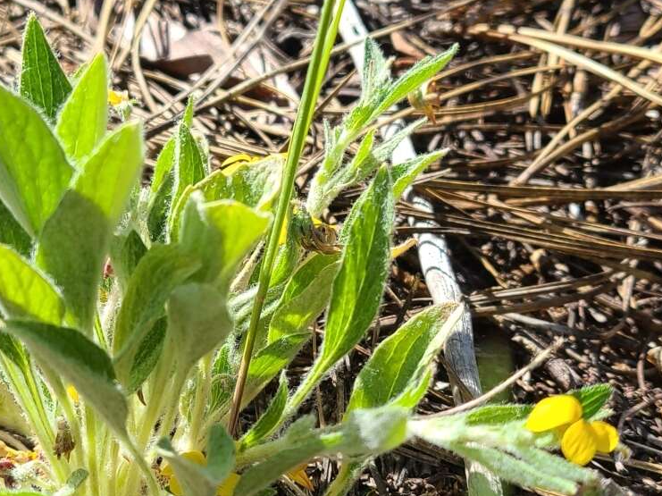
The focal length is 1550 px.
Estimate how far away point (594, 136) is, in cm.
32.5
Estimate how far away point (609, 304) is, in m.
0.294
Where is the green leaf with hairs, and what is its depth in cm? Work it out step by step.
Location: (358, 274)
Edge pixels: (316, 384), (386, 170)
Apparent span = sqrt((386 - 316)^2 + (384 - 170)^2) = 225 px
Actual span: about 3.3 cm
Distance = focal length * actual span / apparent span = 1550 * 3.3 / 225 = 22.7 cm
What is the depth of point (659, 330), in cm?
29.1
